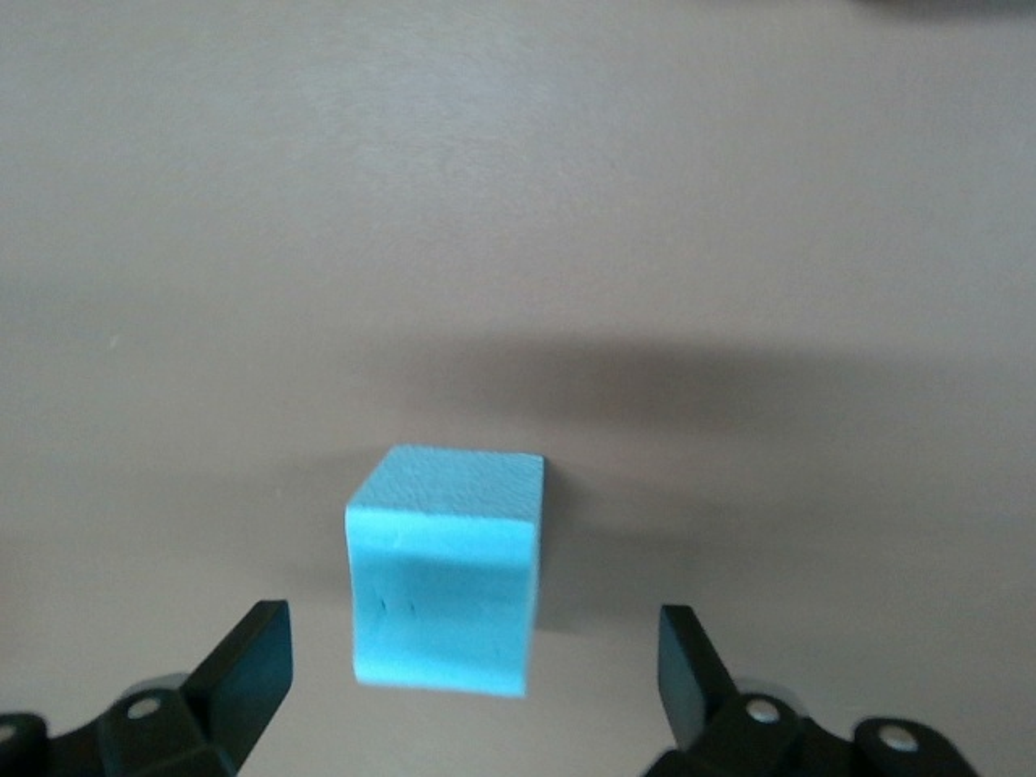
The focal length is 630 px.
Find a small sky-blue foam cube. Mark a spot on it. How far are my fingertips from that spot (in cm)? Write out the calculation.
Where the fingertips would meet: pixel (480, 619), depth ≈ 16.4 cm
Small sky-blue foam cube: pixel (444, 518), depth ≈ 19.9 cm
Forward = object depth - fingertip depth = 19.9 - 16.4 = 3.5 cm
Right of the fingertips ≈ -1.4 cm
Down from the fingertips ≈ -1.9 cm
Distance = √(forward² + right² + down²) = √(3.5² + (-1.4)² + (-1.9)²) = 4.2 cm
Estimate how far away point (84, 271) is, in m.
0.25
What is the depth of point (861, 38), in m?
0.21
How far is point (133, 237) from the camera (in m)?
0.24
